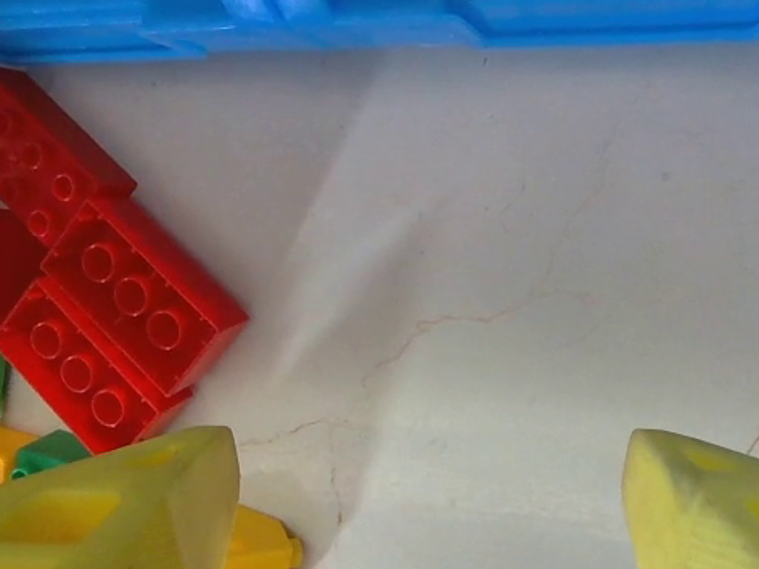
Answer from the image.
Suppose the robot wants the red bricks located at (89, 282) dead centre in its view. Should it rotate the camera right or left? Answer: left
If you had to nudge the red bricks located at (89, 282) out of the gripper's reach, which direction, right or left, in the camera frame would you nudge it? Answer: left
